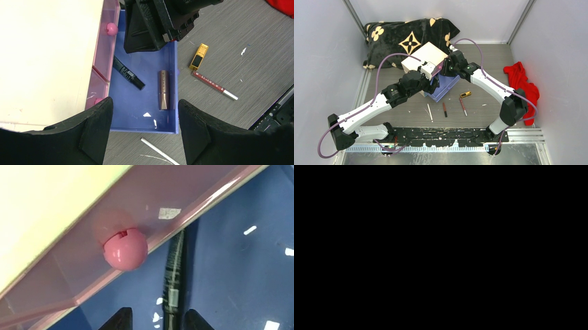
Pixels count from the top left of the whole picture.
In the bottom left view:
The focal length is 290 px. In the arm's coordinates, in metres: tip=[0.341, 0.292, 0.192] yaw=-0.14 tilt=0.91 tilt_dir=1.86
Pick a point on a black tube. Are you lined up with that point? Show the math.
Black tube: at (174, 282)
Where the gripper would land if lowered straight down: (212, 294)
Error right in the image ≈ -0.023 m
Error up in the image ≈ 0.010 m
Image right, in the arm's axes = (cos(yaw), sin(yaw)) = (cos(-0.14), sin(-0.14)) = (0.990, -0.140)
Image up, in the arm's axes = (-sin(yaw), cos(yaw)) = (0.140, 0.990)
Move = error right × image right + error up × image up = -0.023 × (0.990, -0.140) + 0.010 × (0.140, 0.990) = (-0.021, 0.013) m
Target = tip + move = (0.341, 0.292) + (-0.021, 0.013) = (0.320, 0.305) m
Length of the move = √((-0.021)² + 0.013²) = 0.025 m
Lined up (within 0.02 m)? 0.025 ≥ 0.02, so no
